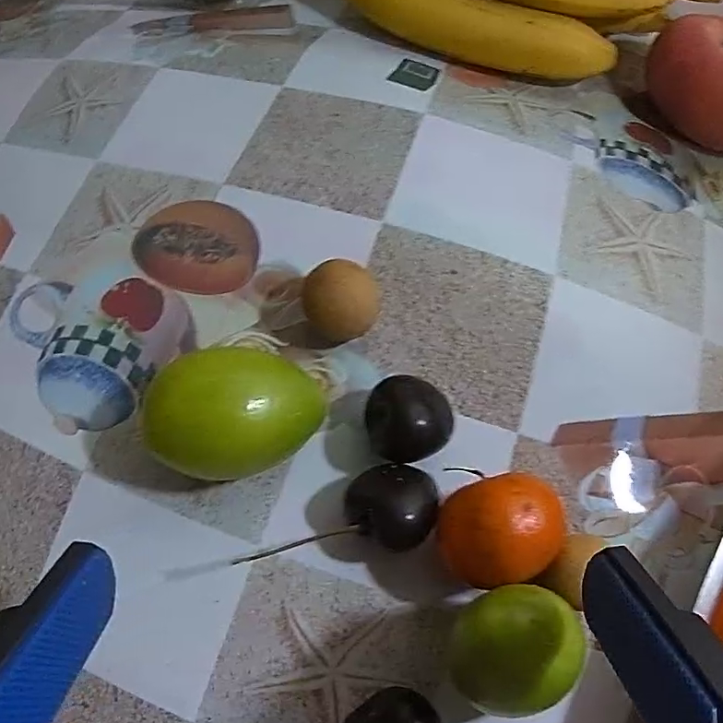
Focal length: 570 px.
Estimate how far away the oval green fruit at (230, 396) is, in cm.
16.3
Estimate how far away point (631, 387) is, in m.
0.18
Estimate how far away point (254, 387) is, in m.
0.15
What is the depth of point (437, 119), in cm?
22.4
